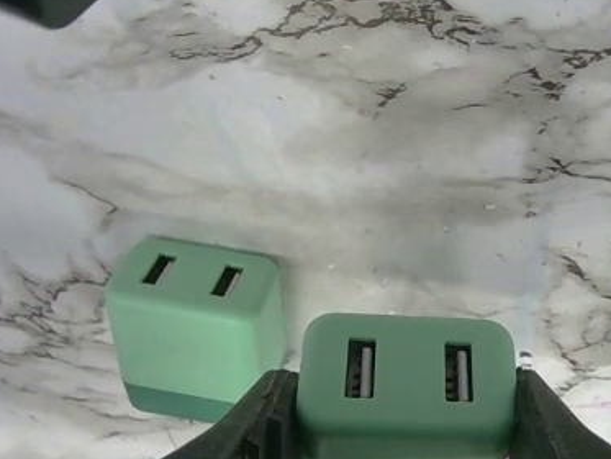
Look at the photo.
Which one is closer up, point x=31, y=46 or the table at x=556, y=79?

The table at x=556, y=79

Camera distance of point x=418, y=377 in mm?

Roughly 128 mm

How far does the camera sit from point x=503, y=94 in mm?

Roughly 150 mm

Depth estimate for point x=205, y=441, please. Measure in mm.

Roughly 105 mm

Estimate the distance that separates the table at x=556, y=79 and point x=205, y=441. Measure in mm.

Roughly 99 mm

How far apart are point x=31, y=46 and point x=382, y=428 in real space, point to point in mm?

Roughly 118 mm

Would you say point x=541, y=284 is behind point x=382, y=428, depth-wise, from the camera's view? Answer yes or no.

Yes

